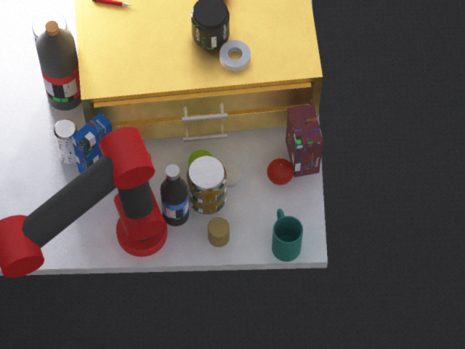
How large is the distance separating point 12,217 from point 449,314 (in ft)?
5.646

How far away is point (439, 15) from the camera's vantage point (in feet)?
15.539

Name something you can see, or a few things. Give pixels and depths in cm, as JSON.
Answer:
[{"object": "can", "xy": [65, 140], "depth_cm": 336.2}, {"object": "jar", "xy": [210, 23], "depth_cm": 327.4}]

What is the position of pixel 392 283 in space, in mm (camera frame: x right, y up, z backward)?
(464, -315, -4348)

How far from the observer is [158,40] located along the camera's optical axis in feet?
11.049

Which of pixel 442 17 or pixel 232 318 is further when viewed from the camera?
pixel 442 17

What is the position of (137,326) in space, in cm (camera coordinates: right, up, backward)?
(-27.1, -43.3, -428.9)

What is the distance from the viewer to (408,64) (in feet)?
15.289

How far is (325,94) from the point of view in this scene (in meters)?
4.613

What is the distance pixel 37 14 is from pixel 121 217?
65.5cm

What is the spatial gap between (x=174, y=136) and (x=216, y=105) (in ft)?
0.538

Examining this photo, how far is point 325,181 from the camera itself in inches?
176.65

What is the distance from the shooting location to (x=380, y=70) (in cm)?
465.0

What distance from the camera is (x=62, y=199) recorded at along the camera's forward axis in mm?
2992

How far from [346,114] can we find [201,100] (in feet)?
4.296

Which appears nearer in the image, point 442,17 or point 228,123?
point 228,123

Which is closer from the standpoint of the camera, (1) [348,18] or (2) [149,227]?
(2) [149,227]

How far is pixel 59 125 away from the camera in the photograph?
337.0cm
